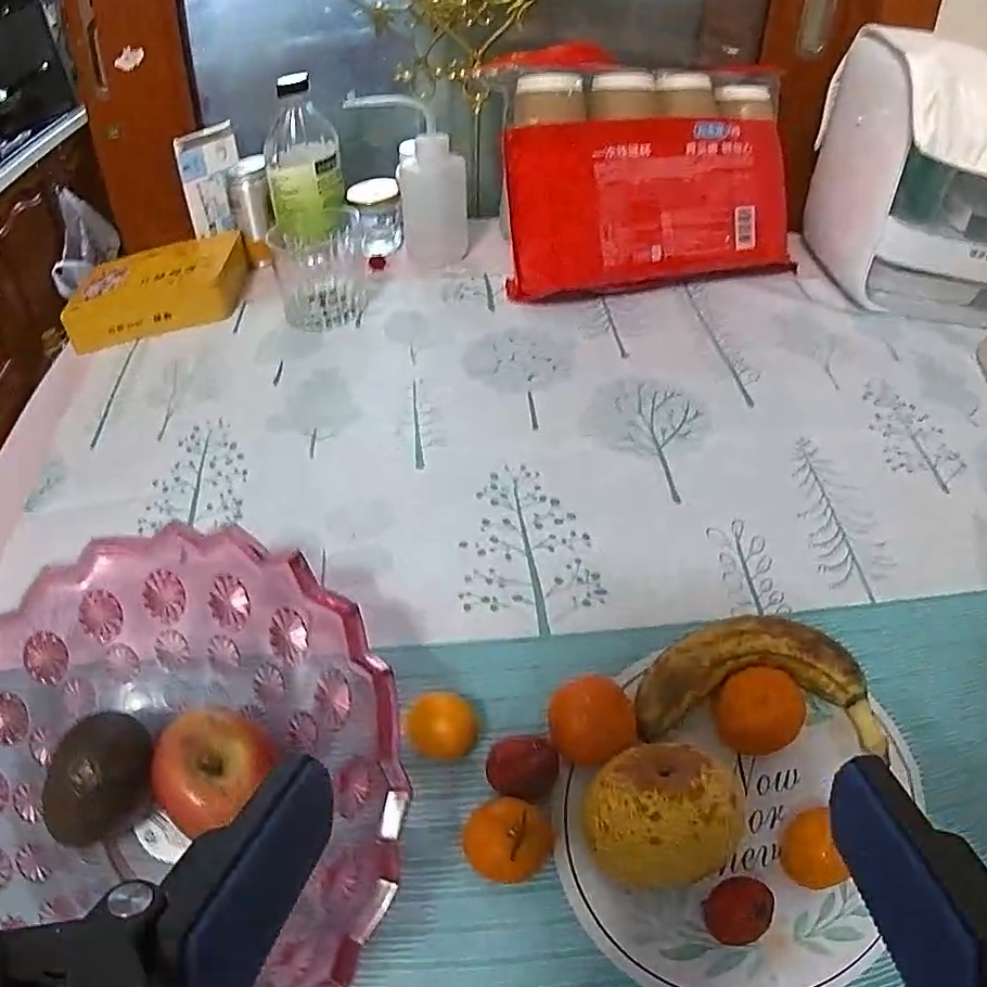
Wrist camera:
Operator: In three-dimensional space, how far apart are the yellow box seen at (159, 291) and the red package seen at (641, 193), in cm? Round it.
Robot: Approx. 44 cm.
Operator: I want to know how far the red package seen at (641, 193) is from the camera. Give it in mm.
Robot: Approx. 496 mm.
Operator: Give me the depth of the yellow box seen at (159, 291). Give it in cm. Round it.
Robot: Approx. 49 cm.
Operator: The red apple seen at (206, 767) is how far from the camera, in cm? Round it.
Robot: Approx. 25 cm.
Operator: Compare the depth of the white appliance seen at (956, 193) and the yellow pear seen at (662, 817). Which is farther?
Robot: The white appliance.
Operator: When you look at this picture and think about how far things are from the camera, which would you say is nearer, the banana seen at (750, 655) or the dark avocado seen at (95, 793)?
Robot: The dark avocado.
